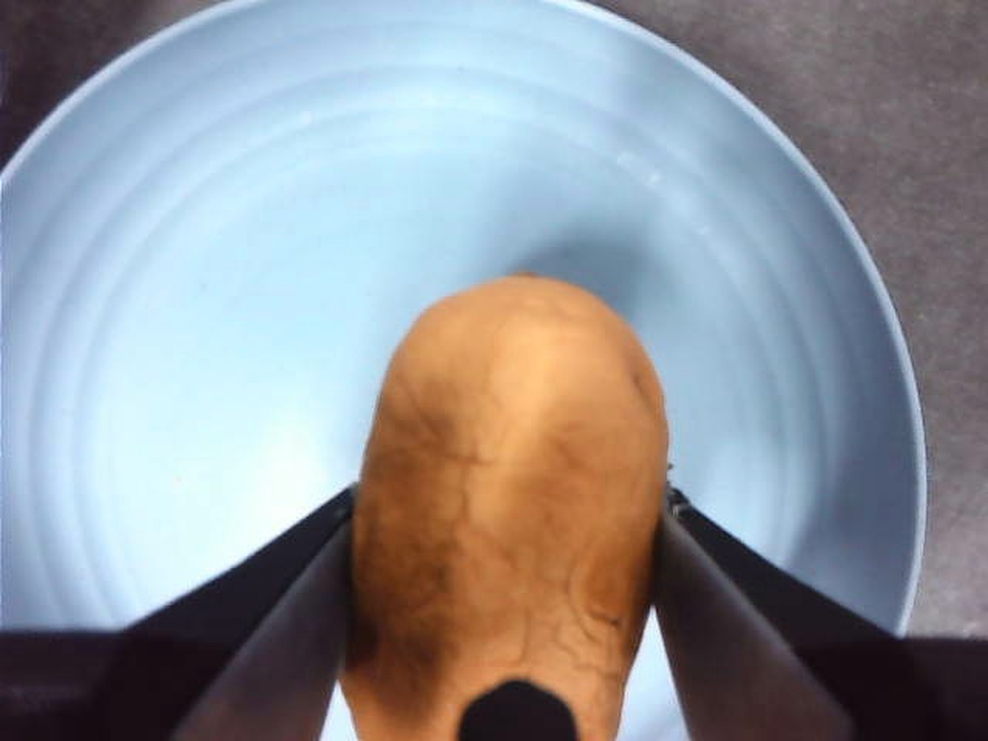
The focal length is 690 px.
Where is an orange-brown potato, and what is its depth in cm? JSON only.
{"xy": [513, 479], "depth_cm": 9.9}
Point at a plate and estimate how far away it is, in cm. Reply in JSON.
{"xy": [235, 216], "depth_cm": 15.1}
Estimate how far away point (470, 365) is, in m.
0.104
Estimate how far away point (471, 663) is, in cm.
9.8
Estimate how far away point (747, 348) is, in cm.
14.8
